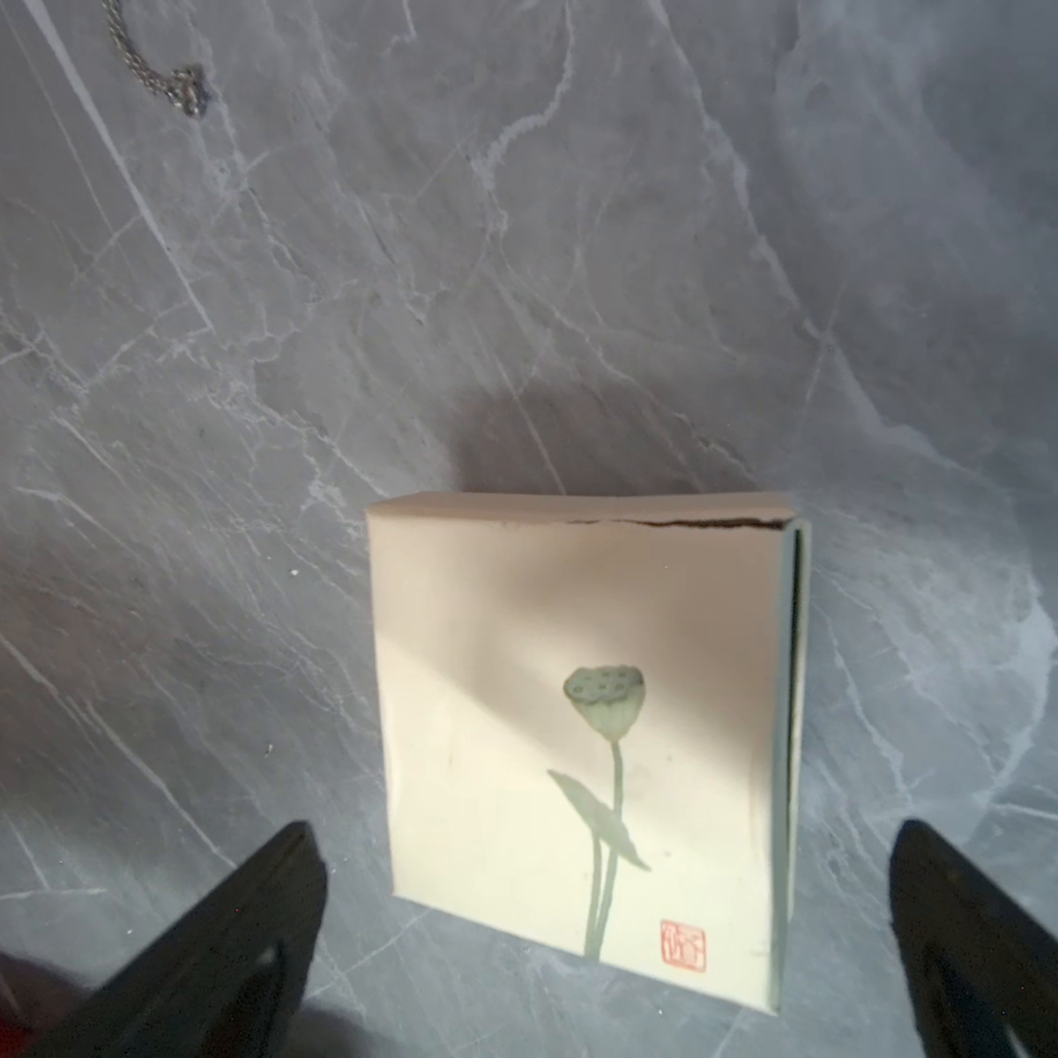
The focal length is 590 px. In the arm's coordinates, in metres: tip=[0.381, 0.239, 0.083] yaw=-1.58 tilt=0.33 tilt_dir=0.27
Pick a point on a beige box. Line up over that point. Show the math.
Beige box: pixel (590, 633)
Where the gripper would land: (618, 774)
Offset right in the picture ≈ -0.006 m
Offset up in the picture ≈ 0.026 m
Picture right, in the arm's axes = (cos(yaw), sin(yaw)) = (cos(-1.58), sin(-1.58)) = (-0.009, -1.000)
Picture up, in the arm's axes = (-sin(yaw), cos(yaw)) = (1.000, -0.009)
Move = offset right × picture right + offset up × picture up = -0.006 × (-0.009, -1.000) + 0.026 × (1.000, -0.009) = (0.026, 0.006) m
New position = tip + move = (0.381, 0.239) + (0.026, 0.006) = (0.407, 0.245) m
Distance to move = √(0.026² + 0.006²) = 0.027 m
Lined up already (within 0.02 m)? 0.027 ≥ 0.02, so no
